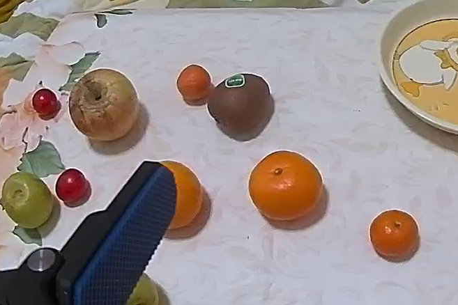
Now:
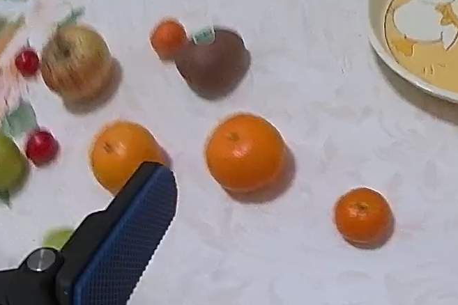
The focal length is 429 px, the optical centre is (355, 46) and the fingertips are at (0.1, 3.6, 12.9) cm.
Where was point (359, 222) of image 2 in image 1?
[394, 238]
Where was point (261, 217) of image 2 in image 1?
[300, 242]
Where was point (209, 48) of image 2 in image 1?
[240, 92]
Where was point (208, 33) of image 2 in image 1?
[238, 78]
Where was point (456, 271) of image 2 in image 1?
out of view
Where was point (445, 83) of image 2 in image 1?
[450, 118]
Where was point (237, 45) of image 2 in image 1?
[263, 89]
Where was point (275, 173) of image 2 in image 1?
[315, 202]
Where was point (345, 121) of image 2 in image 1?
[365, 154]
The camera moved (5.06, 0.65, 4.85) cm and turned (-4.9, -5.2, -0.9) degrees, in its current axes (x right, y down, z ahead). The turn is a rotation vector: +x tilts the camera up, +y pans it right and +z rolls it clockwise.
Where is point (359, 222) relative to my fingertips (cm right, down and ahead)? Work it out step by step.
In image 1: (394, 238)
Lens distortion: large, but it has little effect on this depth
With the camera's turn undone = (394, 238) rotated by (4.9, 5.2, 0.9) degrees = (429, 198)
Parallax in x = 429 − 359 = 70 px
Pixels from centre = 429 − 355 = 74 px
Depth = (focal length × move right − pixels from centre × move ahead) / parallax = (429 × 5.06 − 74 × 4.85) / 70 = (2170.74 − 358.9) / 70 = 1811.84 / 70 = 25.9 cm
Right of the camera ≈ 0.3 cm
Down from the camera ≈ 11.3 cm
Offset = (right, down, depth) − fingertips = (0.3, 11.3, 25.9) − (0.1, 3.6, 12.9) = (0.2, 7.7, 13.0) cm
Would closing now pinch that exact spot? no
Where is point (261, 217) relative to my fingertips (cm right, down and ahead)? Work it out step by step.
In image 1: (300, 242)
Lens distortion: large, but it has little effect on this depth
With the camera's turn undone = (300, 242) rotated by (4.9, 5.2, 0.9) degrees = (338, 197)
Parallax in x = 338 − 261 = 77 px
Pixels from centre = 338 − 355 = -17 px
Depth = (focal length × move right − pixels from centre × move ahead) / parallax = (429 × 5.06 − (-17) × 4.85) / 77 = (2170.74 − (-82.45)) / 77 = 2253.19 / 77 = 29.3 cm
Right of the camera ≈ -6.9 cm
Down from the camera ≈ 12.6 cm
Offset = (right, down, depth) − fingertips = (-6.9, 12.6, 29.3) − (0.1, 3.6, 12.9) = (-7.0, 9.0, 16.4) cm
Would closing now pinch that exact spot? no
